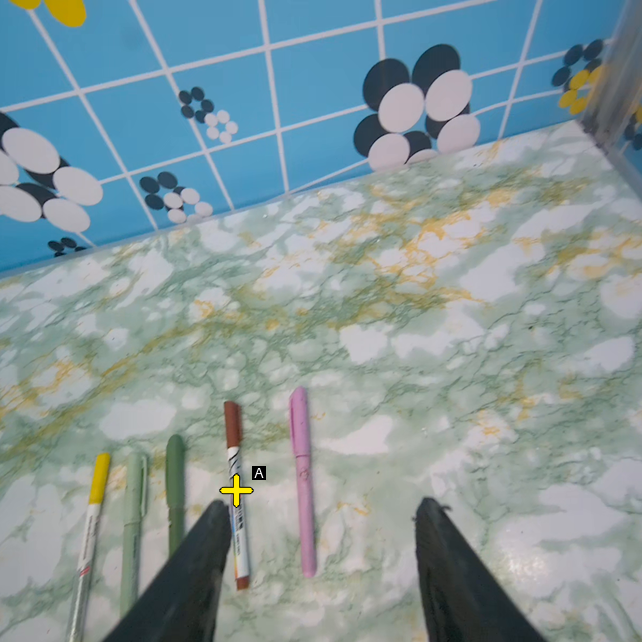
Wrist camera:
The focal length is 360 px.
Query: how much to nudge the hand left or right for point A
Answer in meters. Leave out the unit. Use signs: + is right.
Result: -0.068
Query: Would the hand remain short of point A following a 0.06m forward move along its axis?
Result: yes
